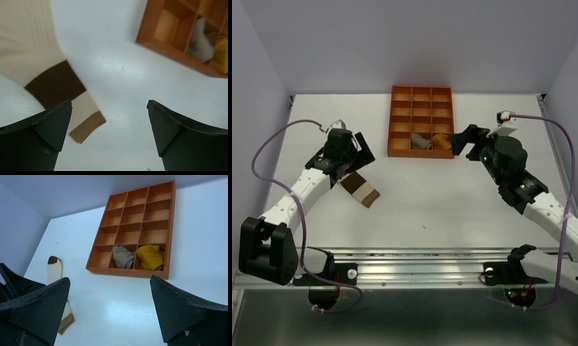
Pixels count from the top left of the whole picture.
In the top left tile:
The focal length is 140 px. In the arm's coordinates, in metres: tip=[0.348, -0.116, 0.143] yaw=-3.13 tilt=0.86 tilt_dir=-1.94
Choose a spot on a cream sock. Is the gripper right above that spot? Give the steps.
Cream sock: pixel (35, 60)
Where the gripper would land: (85, 89)
Gap right in the image ≈ -0.079 m
Gap up in the image ≈ 0.053 m
Image right, in the arm's axes = (cos(yaw), sin(yaw)) = (cos(-3.13), sin(-3.13)) = (-1.000, -0.012)
Image up, in the arm's axes = (-sin(yaw), cos(yaw)) = (0.012, -1.000)
Move = gap right × image right + gap up × image up = -0.079 × (-1.000, -0.012) + 0.053 × (0.012, -1.000) = (0.080, -0.052) m
New position = tip + move = (0.348, -0.116) + (0.080, -0.052) = (0.428, -0.168) m
Distance to move = √(0.080² + (-0.052)²) = 0.095 m
Lined up (within 0.02 m)? 0.095 ≥ 0.02, so no
